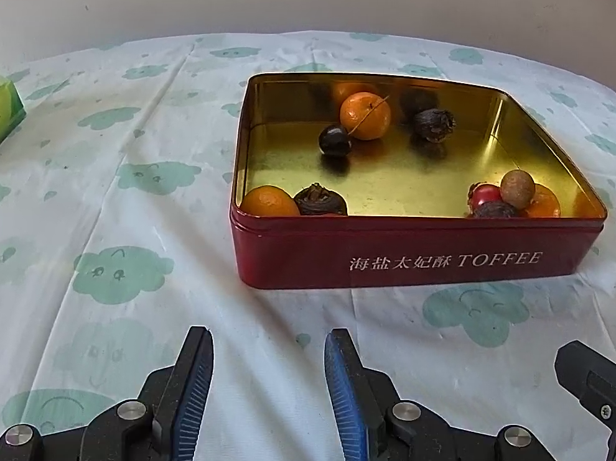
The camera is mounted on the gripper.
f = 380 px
Suppose someone exchanges the positions of the orange at column 366, row 116 and the red tomato at column 483, row 192; where would the orange at column 366, row 116 sit relative to the red tomato at column 483, row 192 in the photo, left or right?

Right

Horizontally in the camera view, the space between the orange at column 366, row 116 and the red tomato at column 483, row 192 lies on which side of the orange at column 366, row 116, left or right?

Right

Which side edge of the image is the dark wrinkled fruit at column 432, row 125 close to, right or left?

Right

